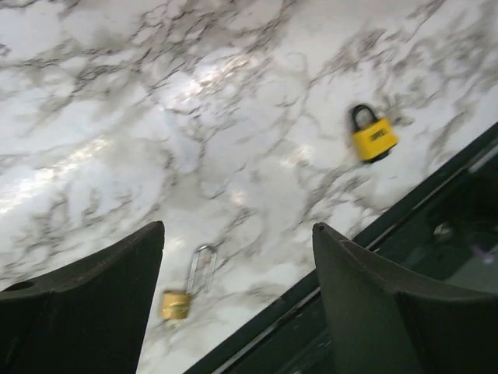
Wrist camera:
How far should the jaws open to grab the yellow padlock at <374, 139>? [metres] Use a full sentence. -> In reality, the yellow padlock at <374, 139> is 0.047 m wide.
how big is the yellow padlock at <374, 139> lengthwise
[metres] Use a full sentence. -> A ruler laid along the yellow padlock at <374, 139> would read about 0.070 m.
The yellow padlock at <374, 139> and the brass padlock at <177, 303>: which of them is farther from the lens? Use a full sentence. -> Comparing the brass padlock at <177, 303> and the yellow padlock at <374, 139>, the more distant object is the yellow padlock.
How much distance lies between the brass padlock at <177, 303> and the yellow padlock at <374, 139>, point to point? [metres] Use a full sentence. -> The straight-line distance between the brass padlock at <177, 303> and the yellow padlock at <374, 139> is 0.287 m.
